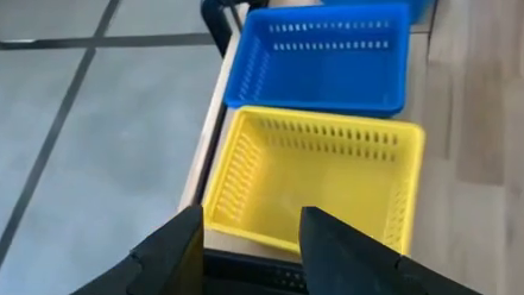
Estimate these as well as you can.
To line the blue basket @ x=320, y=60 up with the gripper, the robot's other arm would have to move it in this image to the left.
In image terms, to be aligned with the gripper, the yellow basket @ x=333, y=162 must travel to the left.
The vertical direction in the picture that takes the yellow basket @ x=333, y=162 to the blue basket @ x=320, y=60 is up.
